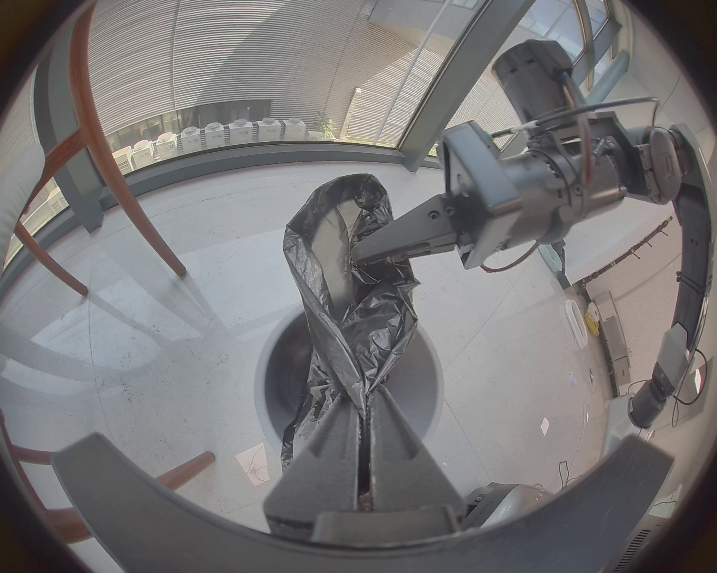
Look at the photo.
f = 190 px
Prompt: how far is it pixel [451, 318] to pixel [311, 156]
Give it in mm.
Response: 857

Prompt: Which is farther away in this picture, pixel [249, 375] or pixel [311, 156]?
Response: pixel [311, 156]

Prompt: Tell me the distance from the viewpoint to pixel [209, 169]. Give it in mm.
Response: 528

